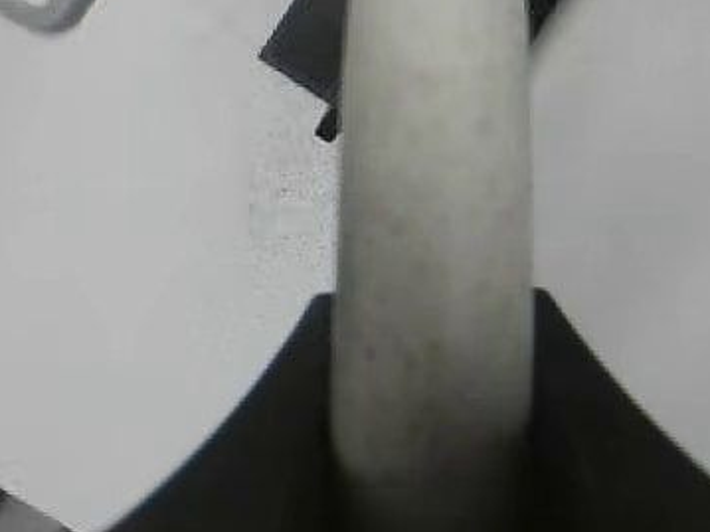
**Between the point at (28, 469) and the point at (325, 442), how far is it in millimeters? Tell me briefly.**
Just about 312 millimetres.

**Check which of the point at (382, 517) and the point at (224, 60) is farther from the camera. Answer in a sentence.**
The point at (224, 60) sits farther back.

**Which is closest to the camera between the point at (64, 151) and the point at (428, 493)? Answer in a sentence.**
The point at (428, 493) is closer to the camera.

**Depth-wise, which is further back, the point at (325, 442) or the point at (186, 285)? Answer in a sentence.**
It's the point at (186, 285).

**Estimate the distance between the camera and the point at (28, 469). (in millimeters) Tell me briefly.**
About 378 millimetres from the camera.

